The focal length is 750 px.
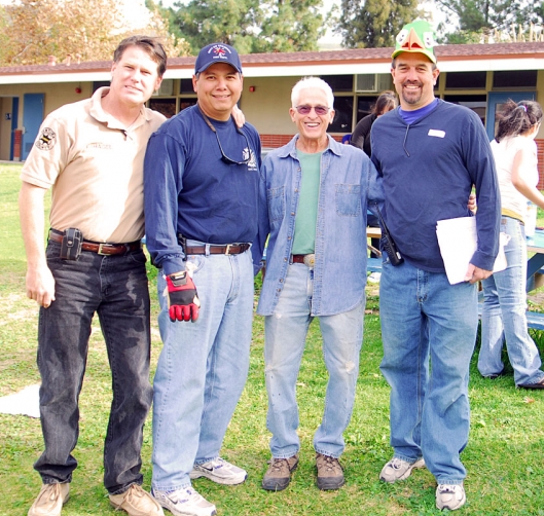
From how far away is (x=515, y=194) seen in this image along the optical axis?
16.3 feet

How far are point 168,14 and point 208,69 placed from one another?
4327 centimetres

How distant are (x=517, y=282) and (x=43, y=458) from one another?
320 centimetres

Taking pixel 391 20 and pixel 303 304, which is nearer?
pixel 303 304

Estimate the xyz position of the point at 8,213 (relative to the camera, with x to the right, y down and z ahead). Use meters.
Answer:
(-4.74, -0.81, 13.52)

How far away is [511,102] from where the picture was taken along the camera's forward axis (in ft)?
16.8

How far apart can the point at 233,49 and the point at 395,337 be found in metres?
1.57

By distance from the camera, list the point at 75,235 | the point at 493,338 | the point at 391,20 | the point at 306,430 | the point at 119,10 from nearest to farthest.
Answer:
the point at 75,235, the point at 306,430, the point at 493,338, the point at 119,10, the point at 391,20

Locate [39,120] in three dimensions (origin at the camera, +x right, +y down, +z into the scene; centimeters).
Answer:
(-781, -462, 2519)

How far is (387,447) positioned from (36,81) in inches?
833

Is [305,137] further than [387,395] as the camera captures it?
No

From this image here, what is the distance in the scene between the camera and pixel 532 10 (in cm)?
4447

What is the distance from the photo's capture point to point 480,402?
15.8 feet

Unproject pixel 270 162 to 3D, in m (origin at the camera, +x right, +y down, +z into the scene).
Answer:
(-0.01, -0.47, 3.70)

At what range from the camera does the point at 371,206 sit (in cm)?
381

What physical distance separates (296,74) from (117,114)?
51.5ft

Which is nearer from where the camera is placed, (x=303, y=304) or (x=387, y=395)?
(x=303, y=304)

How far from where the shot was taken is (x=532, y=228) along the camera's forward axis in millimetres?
5446

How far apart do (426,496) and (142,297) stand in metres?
1.65

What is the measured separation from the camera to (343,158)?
3646 millimetres

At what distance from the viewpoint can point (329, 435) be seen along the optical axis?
3.78 meters

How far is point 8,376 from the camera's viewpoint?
5163 millimetres

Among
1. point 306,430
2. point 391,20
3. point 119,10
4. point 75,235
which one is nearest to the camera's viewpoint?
point 75,235
